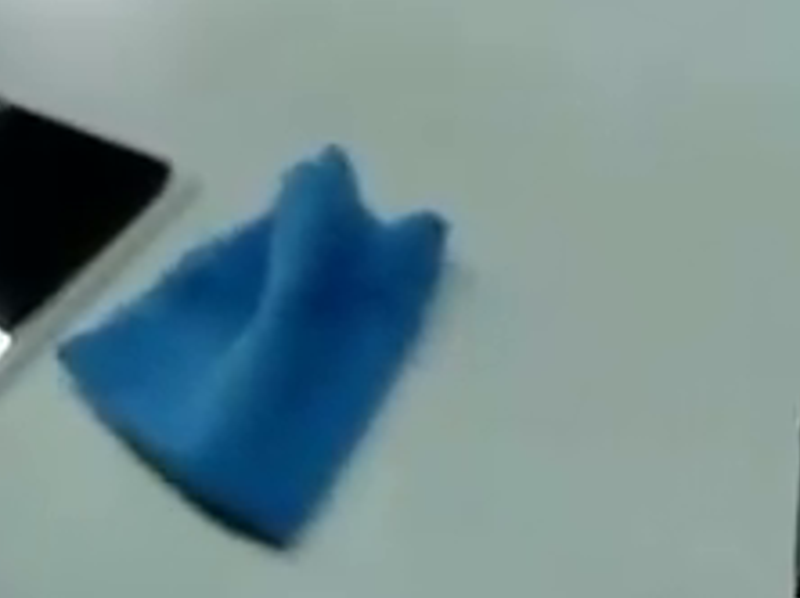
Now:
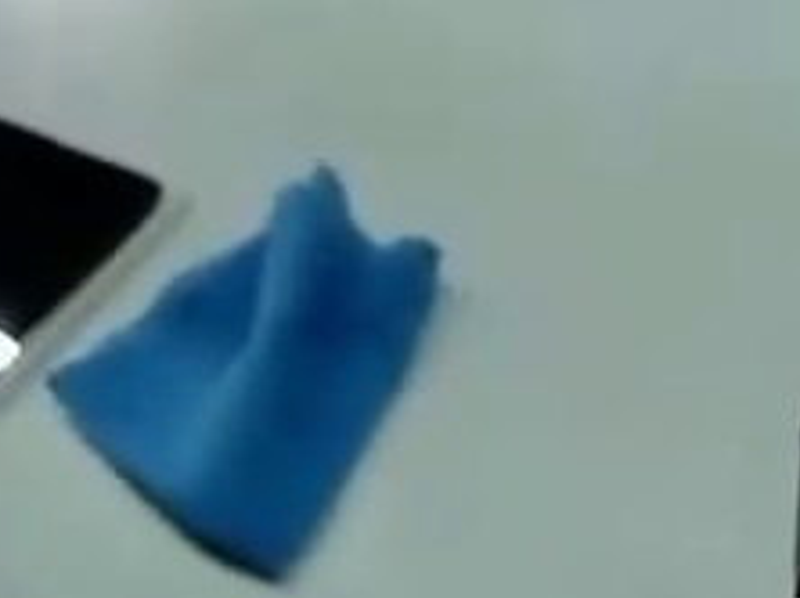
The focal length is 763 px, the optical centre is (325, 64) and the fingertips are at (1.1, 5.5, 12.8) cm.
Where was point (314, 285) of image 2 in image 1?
[322, 262]
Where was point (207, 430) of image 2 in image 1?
[214, 400]
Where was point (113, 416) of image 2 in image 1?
[121, 385]
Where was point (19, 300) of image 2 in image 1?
[18, 294]
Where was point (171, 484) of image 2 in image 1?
[176, 449]
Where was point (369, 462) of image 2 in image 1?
[377, 433]
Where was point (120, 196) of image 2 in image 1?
[130, 177]
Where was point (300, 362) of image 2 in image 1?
[308, 334]
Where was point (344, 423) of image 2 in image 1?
[352, 393]
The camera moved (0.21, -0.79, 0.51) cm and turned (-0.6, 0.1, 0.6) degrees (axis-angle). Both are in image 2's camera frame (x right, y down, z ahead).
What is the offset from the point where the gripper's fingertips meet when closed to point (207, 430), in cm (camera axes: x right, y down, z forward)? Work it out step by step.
Match in image 1: (214, 400)
Lens distortion: too large to triangulate
Depth ≈ 18.2 cm
Right of the camera ≈ -3.1 cm
Down from the camera ≈ 9.6 cm
From the fingertips = (right, down, depth) − fingertips = (-3.1, 9.6, 18.2) − (1.1, 5.5, 12.8) = (-4.2, 4.1, 5.4) cm
If I closed now, would that point be between the fingertips? no
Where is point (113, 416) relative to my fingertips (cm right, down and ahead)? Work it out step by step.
Match in image 1: (121, 385)
Lens distortion: too large to triangulate
Depth ≈ 19.2 cm
Right of the camera ≈ -6.0 cm
Down from the camera ≈ 9.9 cm
From the fingertips = (right, down, depth) − fingertips = (-6.0, 9.9, 19.2) − (1.1, 5.5, 12.8) = (-7.1, 4.4, 6.4) cm
If I closed now, would that point be between the fingertips? no
